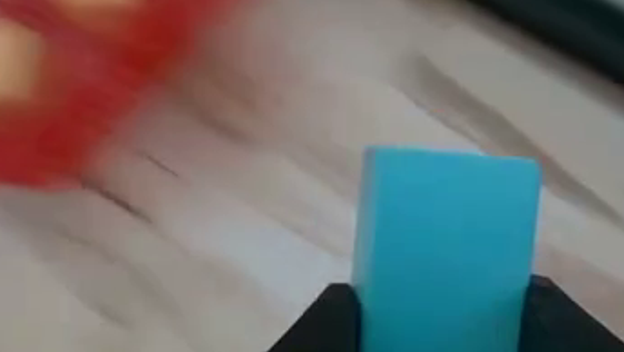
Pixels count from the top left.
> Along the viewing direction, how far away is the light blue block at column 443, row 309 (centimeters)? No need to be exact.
~9cm
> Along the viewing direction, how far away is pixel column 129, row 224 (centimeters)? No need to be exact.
~23cm
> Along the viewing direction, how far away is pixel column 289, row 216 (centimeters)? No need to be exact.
~22cm
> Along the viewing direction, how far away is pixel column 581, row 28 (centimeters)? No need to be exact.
~22cm
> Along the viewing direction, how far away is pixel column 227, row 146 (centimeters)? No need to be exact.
~24cm
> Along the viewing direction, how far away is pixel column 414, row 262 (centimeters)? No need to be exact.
~9cm
